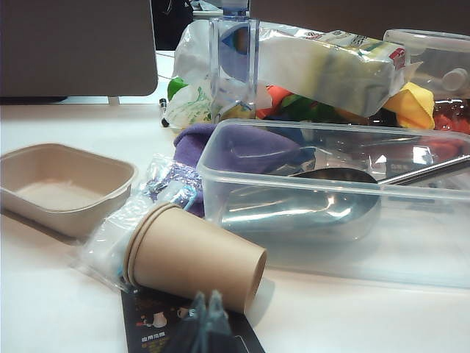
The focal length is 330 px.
The arm's lateral step to align the jaws with the box at <397, 233> is 6 inches to the right.
Distance from the fingertips to the shallow beige tray at <61, 187>: 16 inches.
Counting only the direction the gripper points, the box at <397, 233> is ahead of the jaw tips by 6 inches.
